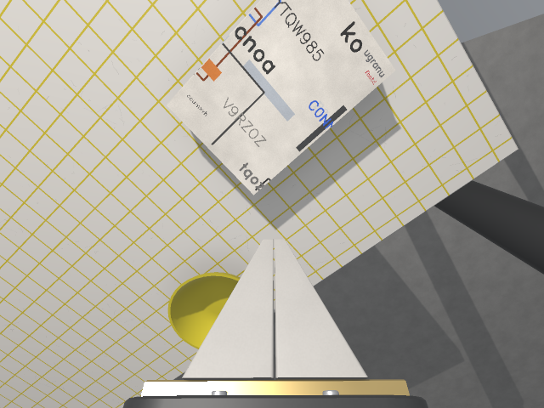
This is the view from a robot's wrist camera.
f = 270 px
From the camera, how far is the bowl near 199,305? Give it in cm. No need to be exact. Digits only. 36
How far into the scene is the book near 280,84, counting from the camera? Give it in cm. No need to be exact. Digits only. 24
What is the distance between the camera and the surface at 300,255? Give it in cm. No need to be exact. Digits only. 33
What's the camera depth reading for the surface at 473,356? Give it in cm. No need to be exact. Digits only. 133
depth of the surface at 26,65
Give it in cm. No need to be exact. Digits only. 27
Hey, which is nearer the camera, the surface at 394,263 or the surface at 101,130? surface at 101,130
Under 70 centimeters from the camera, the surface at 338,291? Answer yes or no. No
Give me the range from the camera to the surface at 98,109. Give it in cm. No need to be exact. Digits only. 28
